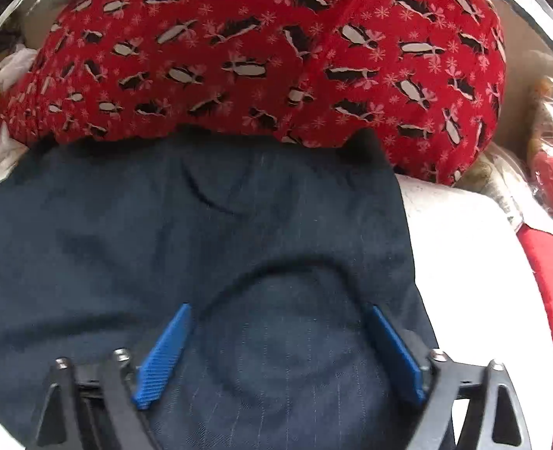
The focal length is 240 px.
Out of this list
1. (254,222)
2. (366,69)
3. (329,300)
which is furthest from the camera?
(366,69)

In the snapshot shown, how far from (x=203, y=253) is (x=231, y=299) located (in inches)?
1.26

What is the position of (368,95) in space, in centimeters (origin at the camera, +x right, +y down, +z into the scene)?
(10.5, -15.2, 23.7)

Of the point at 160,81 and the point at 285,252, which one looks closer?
the point at 285,252

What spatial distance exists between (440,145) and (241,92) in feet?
0.88

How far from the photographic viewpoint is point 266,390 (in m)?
0.08

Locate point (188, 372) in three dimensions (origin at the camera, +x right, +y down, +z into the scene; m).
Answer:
(-0.040, 0.065, 0.088)

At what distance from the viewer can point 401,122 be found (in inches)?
9.82

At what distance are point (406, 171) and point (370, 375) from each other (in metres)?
0.29

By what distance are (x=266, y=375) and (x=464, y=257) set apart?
178 mm

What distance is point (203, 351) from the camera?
9.7 cm

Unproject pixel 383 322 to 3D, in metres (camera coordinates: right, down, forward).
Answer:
(0.048, 0.042, 0.093)

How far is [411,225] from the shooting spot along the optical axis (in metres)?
0.18

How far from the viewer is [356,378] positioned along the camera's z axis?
0.09 meters

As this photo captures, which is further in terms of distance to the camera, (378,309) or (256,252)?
(256,252)

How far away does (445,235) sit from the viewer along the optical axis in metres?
0.17

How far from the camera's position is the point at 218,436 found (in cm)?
6.6

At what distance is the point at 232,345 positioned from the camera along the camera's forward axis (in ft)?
0.32

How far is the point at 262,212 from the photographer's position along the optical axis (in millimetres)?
140

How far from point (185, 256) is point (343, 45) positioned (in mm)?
258

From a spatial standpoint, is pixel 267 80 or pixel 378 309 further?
pixel 267 80

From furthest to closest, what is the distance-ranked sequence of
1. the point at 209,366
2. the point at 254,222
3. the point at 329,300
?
the point at 254,222
the point at 329,300
the point at 209,366

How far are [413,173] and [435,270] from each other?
7.79 inches
